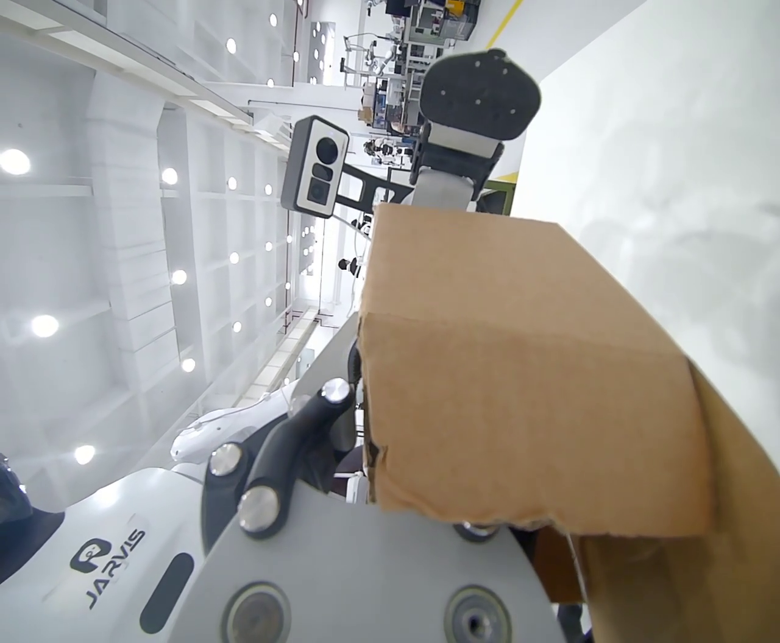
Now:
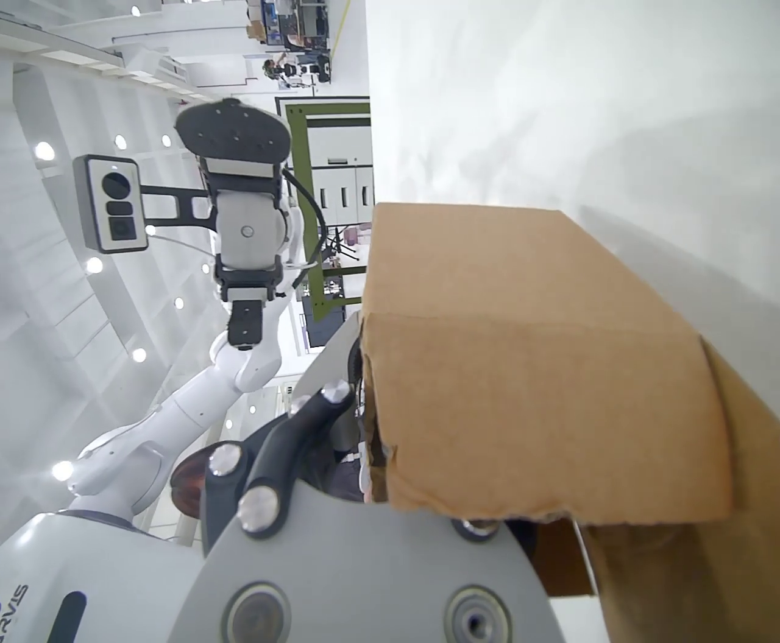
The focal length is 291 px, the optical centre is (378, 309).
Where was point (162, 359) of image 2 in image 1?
[206, 374]
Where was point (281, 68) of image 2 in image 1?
[380, 147]
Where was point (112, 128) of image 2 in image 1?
[228, 171]
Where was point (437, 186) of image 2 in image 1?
[608, 245]
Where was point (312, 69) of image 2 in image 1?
[406, 152]
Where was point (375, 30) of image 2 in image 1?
[539, 124]
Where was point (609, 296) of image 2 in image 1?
moved
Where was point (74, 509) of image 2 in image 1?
[177, 476]
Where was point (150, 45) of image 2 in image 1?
[277, 112]
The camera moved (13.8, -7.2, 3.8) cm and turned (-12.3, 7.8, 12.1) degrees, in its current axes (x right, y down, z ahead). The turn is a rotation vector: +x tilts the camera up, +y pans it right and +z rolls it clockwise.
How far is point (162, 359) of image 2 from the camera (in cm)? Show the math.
In image 1: (206, 374)
Lens distortion: small
With the camera's turn undone = (206, 374) rotated by (12.3, -7.8, -12.1) degrees = (169, 354)
Disparity in x = 169 - 162 = 7 px, too small to triangulate
Depth ≈ 525.7 cm
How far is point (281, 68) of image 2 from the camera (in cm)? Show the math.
In image 1: (380, 147)
Lens distortion: too large to triangulate
Depth ≈ 483.3 cm
